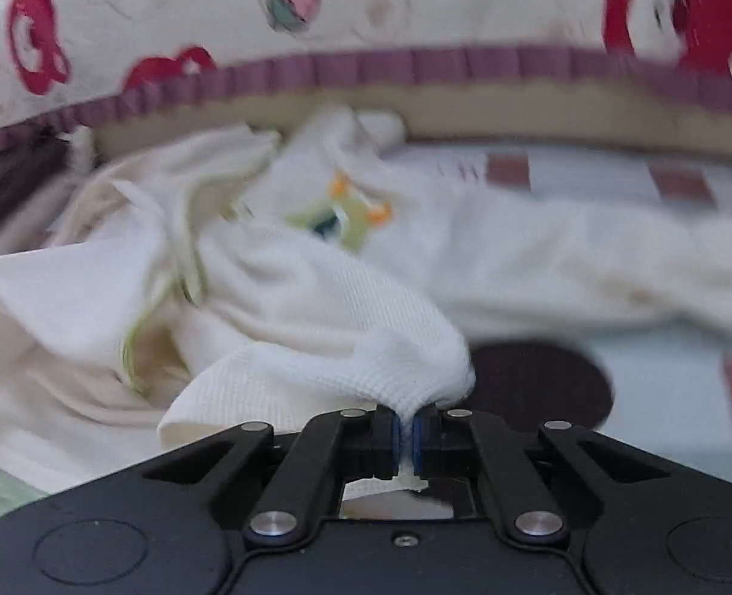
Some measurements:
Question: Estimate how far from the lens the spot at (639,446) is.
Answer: 20.2 centimetres

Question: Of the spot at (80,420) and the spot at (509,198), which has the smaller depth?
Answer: the spot at (80,420)

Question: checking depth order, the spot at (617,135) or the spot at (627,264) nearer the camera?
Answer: the spot at (627,264)

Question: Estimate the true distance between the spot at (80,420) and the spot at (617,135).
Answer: 57.9 centimetres

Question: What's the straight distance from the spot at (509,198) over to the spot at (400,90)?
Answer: 20.2 centimetres

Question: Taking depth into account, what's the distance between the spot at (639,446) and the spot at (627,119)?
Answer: 37.4 centimetres

